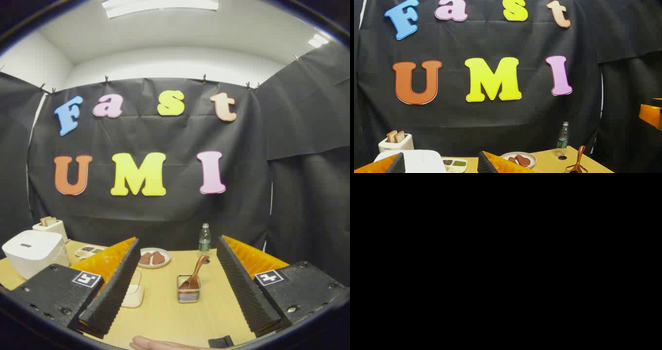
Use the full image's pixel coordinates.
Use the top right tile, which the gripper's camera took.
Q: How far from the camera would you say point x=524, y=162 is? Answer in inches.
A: 29.5 inches
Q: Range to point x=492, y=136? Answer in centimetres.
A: 94.9 centimetres
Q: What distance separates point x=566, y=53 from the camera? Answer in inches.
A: 42.4 inches
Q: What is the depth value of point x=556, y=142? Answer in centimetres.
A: 106.1 centimetres
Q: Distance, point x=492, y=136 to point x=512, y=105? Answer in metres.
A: 0.251 metres
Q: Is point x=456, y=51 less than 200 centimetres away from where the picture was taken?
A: yes
